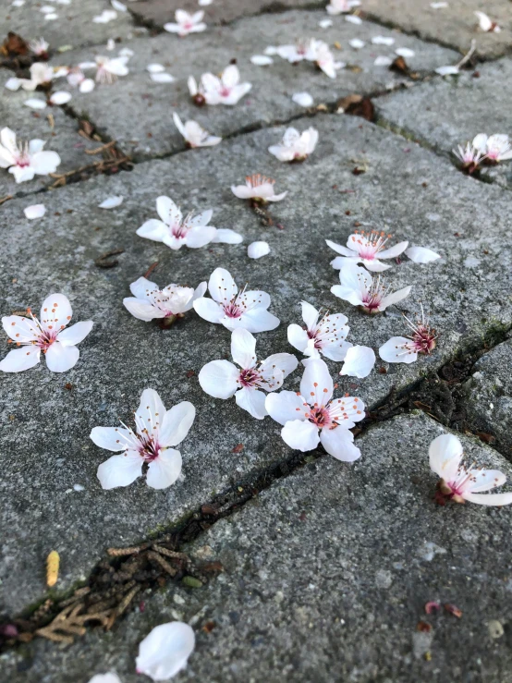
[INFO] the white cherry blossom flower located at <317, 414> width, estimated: 2 centimeters
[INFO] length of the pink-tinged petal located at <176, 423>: 1 centimeter
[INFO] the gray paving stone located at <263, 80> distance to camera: 31 centimeters
